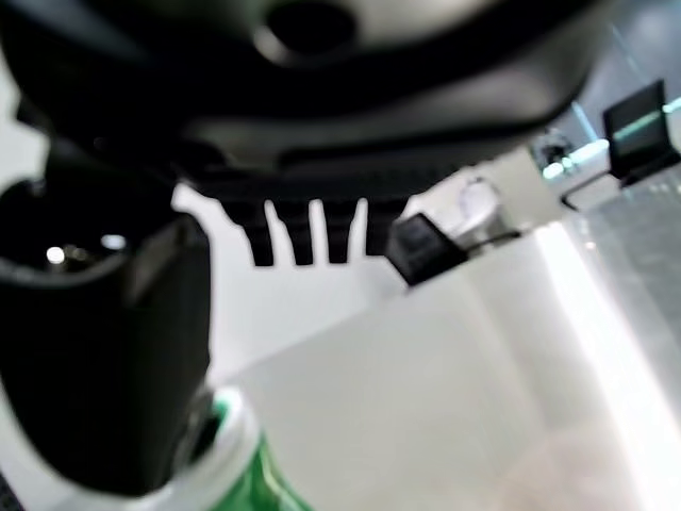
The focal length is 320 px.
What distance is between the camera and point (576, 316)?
0.281 meters

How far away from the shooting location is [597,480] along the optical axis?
0.481 feet

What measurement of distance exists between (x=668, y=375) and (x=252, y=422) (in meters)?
0.222

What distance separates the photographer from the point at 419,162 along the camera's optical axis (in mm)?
66

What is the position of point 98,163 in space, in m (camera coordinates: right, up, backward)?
(-0.042, 0.018, -0.055)

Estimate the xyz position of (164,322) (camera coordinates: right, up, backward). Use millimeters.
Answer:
(-34, -11, -63)

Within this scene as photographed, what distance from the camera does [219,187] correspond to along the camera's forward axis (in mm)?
68

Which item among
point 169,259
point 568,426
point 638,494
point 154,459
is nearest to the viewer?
point 169,259

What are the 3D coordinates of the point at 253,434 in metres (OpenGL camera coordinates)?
(-0.029, -0.058, -0.111)

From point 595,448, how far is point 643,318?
0.124 meters

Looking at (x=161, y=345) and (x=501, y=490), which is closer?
(x=161, y=345)

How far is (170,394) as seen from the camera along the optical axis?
0.078 m

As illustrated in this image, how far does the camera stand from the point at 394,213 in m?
0.098

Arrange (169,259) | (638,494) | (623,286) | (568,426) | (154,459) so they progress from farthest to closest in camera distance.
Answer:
1. (623,286)
2. (568,426)
3. (638,494)
4. (154,459)
5. (169,259)

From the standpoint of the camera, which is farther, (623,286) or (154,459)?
(623,286)

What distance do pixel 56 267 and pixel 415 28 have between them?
0.068 metres

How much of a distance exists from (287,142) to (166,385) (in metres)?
0.062

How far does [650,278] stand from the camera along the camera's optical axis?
26.9 cm

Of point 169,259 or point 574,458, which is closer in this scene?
point 169,259

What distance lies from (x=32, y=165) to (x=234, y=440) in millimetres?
904

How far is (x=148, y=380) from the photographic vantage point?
0.234ft

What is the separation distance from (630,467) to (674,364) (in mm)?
76

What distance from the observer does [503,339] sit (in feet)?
1.037
